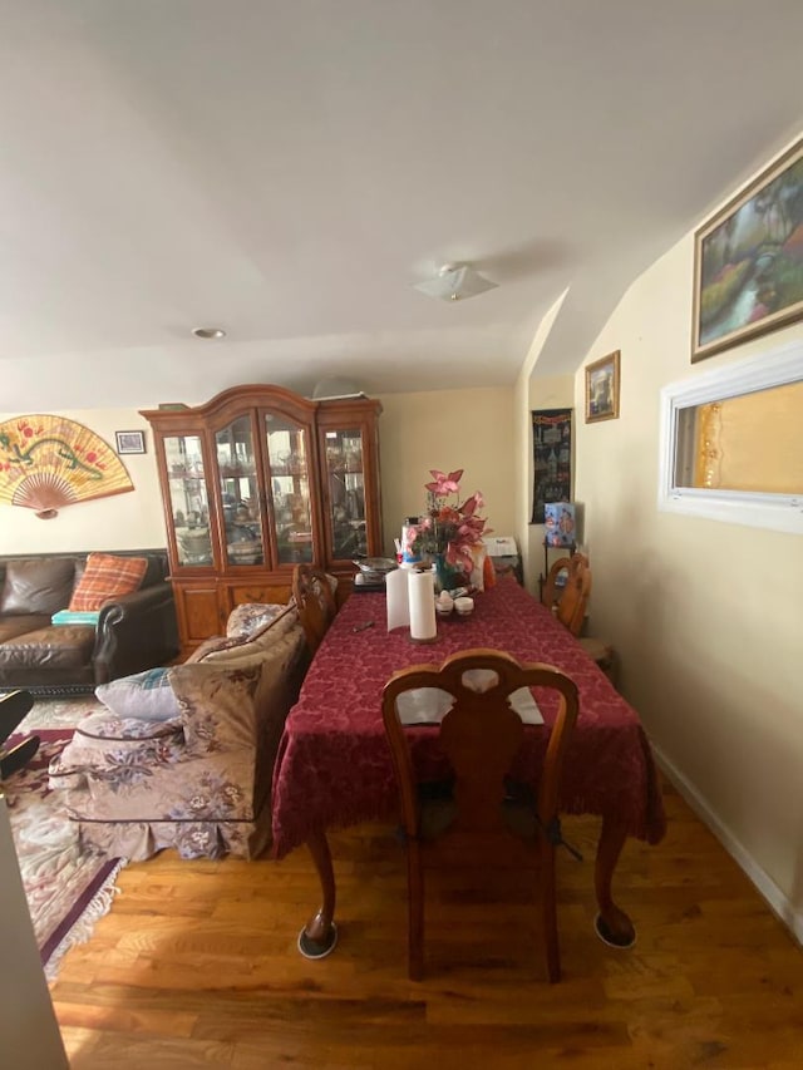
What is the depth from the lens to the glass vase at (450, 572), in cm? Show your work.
Edge pixels: (440, 555), (440, 592)
Physical span parallel to the image plane: about 16.8 cm
Span in the image = 592 - 555 = 37 px
Focal length: about 420 px
Distance from the camera = focal length * physical span / span in the image = 420 * 16.8 / 37 = 190.7 cm
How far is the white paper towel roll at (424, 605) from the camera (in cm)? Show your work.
Edge pixels: (421, 571), (423, 642)
Physical span parallel to the image plane: about 25.7 cm
Span in the image = sqrt((423 - 421)^2 + (642 - 571)^2) = 71 px
Distance from the camera = focal length * physical span / span in the image = 420 * 25.7 / 71 = 152.0 cm
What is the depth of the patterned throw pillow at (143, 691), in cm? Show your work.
Edge pixels: (95, 695), (176, 696)
Physical span parallel to the image plane: about 30.9 cm
Span in the image = sqrt((176 - 95)^2 + (696 - 695)^2) = 81 px
Distance from the camera = focal length * physical span / span in the image = 420 * 30.9 / 81 = 160.2 cm
